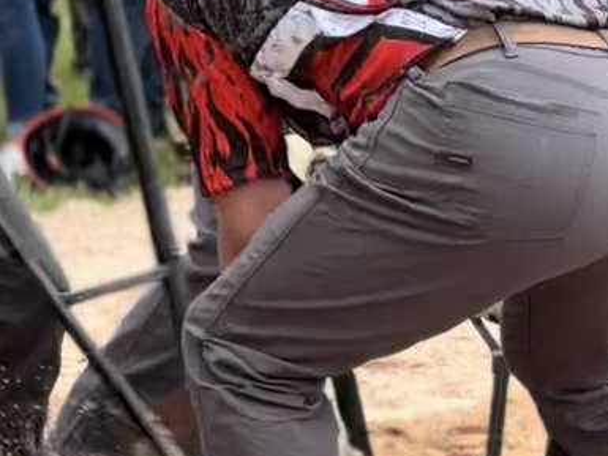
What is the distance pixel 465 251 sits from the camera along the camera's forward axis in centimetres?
364

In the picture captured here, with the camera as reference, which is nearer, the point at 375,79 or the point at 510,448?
the point at 375,79

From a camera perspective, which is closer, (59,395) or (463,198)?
(463,198)

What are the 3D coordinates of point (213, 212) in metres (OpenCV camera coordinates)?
(-0.19, -0.03, 5.16)

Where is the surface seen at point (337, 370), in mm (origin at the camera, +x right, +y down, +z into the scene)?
(52, 223, 3810)

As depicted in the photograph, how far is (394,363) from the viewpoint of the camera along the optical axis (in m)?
6.91

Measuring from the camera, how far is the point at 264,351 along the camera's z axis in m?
3.77

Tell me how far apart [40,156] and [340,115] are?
528 centimetres

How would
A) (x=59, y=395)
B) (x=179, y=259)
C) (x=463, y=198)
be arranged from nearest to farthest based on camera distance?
(x=463, y=198) → (x=179, y=259) → (x=59, y=395)

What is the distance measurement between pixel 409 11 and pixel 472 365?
330 centimetres

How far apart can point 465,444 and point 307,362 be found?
247cm

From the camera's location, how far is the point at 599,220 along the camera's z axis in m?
3.63

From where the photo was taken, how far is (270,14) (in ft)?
12.2

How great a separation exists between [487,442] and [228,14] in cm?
219

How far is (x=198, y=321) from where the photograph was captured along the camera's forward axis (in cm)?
382

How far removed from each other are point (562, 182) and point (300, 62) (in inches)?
18.3

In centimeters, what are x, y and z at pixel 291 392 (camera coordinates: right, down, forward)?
(-2, 26, 380)

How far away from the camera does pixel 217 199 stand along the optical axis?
3891 millimetres

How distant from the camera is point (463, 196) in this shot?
11.8 ft

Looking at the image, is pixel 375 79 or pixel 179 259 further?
pixel 179 259

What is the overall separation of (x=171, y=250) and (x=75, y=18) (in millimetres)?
6177

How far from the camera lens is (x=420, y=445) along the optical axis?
6.19 metres

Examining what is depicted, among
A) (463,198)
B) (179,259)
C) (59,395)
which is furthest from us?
(59,395)
